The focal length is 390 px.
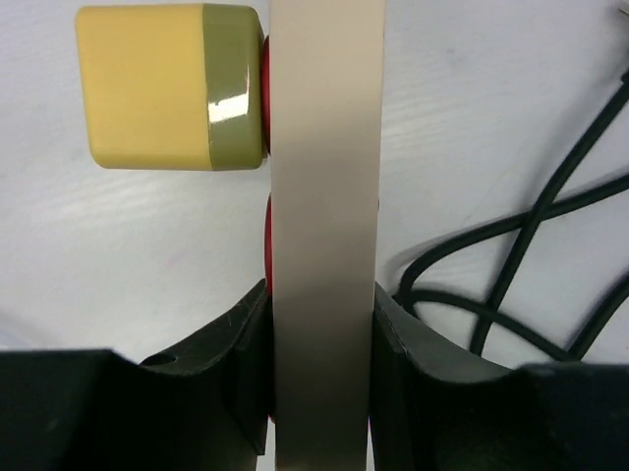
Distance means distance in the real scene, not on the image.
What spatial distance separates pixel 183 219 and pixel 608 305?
227 mm

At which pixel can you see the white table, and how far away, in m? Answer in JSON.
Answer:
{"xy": [118, 254], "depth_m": 0.206}

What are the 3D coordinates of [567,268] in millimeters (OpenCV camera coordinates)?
(129, 14, 202)

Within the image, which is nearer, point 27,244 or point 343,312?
point 343,312

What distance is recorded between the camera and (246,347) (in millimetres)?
85

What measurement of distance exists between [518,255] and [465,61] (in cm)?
10.0

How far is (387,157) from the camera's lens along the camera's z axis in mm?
195

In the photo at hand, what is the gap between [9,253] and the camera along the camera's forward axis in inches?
8.17

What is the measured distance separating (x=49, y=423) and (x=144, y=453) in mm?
19

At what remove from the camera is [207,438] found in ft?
0.205

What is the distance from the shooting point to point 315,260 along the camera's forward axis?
0.103 meters

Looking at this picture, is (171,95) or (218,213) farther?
(218,213)

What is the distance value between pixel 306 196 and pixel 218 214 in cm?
11.4

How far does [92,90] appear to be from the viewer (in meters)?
0.091

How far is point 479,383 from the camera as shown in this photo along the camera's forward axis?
0.043 m

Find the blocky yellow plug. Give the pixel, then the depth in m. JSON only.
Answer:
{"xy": [168, 83], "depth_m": 0.088}

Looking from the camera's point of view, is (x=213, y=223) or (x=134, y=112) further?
(x=213, y=223)

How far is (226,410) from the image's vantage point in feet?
0.229

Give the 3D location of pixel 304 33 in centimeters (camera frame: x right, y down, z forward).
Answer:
(-0.4, -4.8, 8.9)
